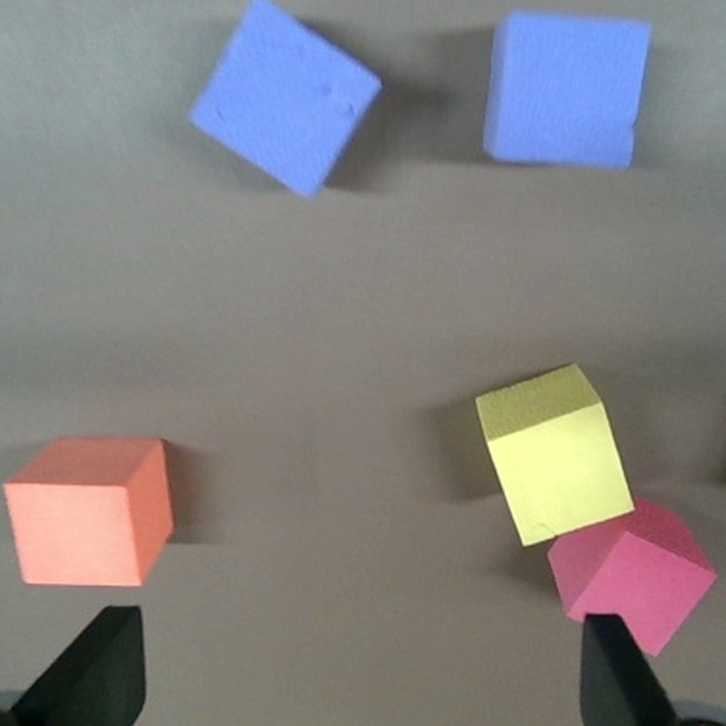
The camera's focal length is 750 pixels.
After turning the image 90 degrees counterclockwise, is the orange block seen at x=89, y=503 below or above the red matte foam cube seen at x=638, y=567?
below
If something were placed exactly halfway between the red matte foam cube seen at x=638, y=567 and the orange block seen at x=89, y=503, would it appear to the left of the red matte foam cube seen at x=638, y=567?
yes
